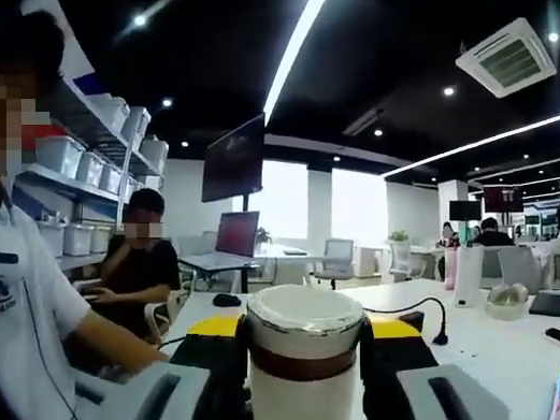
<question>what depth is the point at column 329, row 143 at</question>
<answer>429 centimeters.</answer>
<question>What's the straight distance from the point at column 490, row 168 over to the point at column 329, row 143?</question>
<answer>416 centimeters.</answer>
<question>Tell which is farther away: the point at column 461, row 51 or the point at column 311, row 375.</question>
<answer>The point at column 461, row 51.</answer>
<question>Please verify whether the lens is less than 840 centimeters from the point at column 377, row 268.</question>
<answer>Yes.</answer>
